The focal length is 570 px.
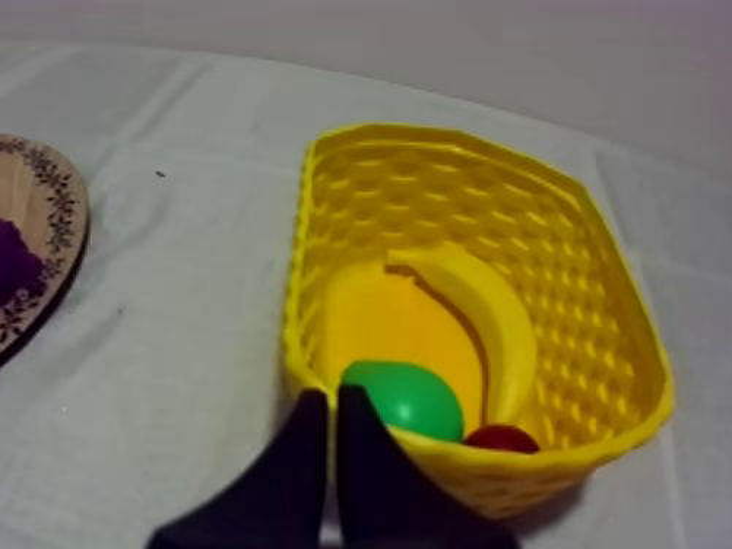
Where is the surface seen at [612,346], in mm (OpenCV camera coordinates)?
(131, 38, 280)

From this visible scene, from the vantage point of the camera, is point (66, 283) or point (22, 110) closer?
point (66, 283)

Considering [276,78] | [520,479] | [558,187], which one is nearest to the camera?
[520,479]

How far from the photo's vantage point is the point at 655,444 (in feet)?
1.052

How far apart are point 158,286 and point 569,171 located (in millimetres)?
404

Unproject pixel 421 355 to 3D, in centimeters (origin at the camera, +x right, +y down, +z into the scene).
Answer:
(3.4, 4.9, 34.4)

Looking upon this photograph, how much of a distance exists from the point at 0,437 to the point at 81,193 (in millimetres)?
197

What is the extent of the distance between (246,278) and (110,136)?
0.696 ft

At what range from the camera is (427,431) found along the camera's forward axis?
247 mm

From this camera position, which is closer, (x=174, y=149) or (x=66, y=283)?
(x=66, y=283)

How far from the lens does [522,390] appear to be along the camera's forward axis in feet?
1.014

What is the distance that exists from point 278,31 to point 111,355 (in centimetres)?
43.4

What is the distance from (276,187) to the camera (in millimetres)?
437

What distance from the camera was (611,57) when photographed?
0.555 m

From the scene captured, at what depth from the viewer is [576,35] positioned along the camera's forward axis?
54.7 centimetres

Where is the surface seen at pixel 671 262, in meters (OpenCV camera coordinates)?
(0.278, -0.011, 0.465)

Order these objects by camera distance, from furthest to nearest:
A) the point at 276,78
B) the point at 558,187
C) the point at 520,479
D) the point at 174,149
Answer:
the point at 276,78, the point at 174,149, the point at 558,187, the point at 520,479

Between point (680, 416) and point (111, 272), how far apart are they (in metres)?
0.395

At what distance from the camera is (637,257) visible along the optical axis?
1.505 feet

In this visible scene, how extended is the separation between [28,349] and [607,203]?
496mm

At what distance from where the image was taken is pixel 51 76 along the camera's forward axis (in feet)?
1.703

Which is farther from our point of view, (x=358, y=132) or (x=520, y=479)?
(x=358, y=132)

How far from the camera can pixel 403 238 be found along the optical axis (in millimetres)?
382
